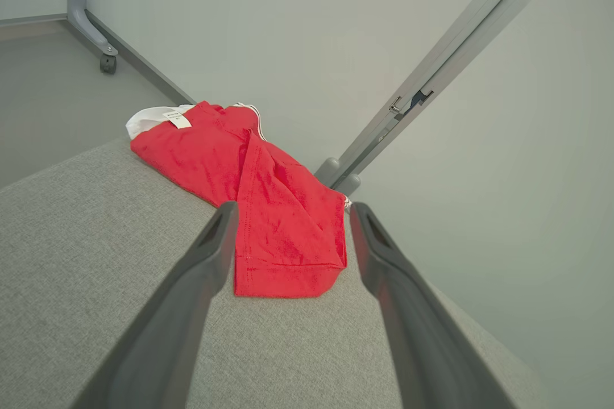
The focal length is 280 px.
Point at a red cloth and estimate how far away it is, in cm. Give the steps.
Pixel: (215, 158)
Edges: (191, 108), (323, 292)
Apparent span = √((323 - 191)² + (292 - 108)²) = 226 px
Physical span ≈ 26.4 cm
Distance from the camera = focal length · physical span / apparent span = 280 · 26.4 / 226 = 32.7 cm
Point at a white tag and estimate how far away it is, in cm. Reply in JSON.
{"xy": [174, 117], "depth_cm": 32.2}
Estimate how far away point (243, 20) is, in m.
0.585
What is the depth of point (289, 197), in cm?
31.5
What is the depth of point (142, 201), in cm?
27.4
